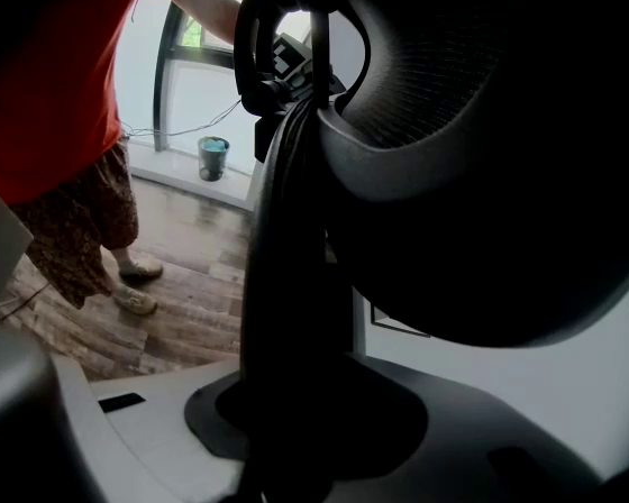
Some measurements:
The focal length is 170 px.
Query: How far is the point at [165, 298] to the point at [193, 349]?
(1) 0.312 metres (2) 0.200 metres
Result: (1)
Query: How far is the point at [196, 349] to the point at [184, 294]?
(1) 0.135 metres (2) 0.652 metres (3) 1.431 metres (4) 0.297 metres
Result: (4)
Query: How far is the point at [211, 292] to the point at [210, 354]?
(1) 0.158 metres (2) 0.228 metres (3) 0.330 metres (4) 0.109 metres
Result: (3)
